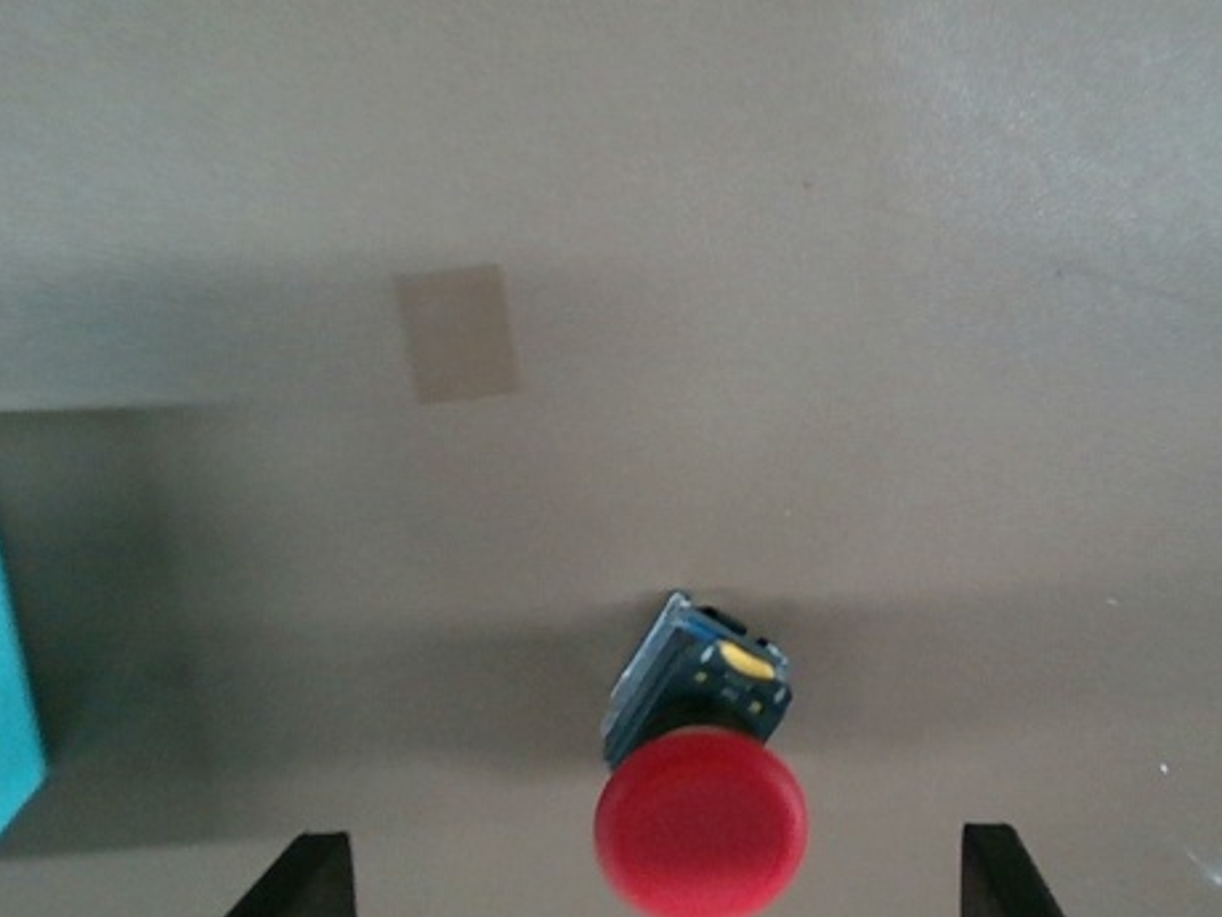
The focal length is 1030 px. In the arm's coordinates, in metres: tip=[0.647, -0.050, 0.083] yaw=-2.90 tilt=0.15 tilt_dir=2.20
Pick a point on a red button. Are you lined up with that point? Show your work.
Red button: at (702, 798)
Spot straight below the gripper: (663, 796)
Error right in the image ≈ 0.006 m
Error up in the image ≈ 0.000 m
Image right, in the arm's axes = (cos(yaw), sin(yaw)) = (cos(-2.90), sin(-2.90)) = (-0.971, -0.239)
Image up, in the arm's axes = (-sin(yaw), cos(yaw)) = (0.239, -0.971)
Move = error right * image right + error up * image up = 0.006 * (-0.971, -0.239) + 0.000 * (0.239, -0.971) = (-0.006, -0.001) m
New position = tip + move = (0.647, -0.050) + (-0.006, -0.001) = (0.641, -0.051) m
Distance to move = sqrt((-0.006)^2 + (-0.001)^2) = 0.006 m
Lined up (within 0.02 m)? 0.006 < 0.02, so yes
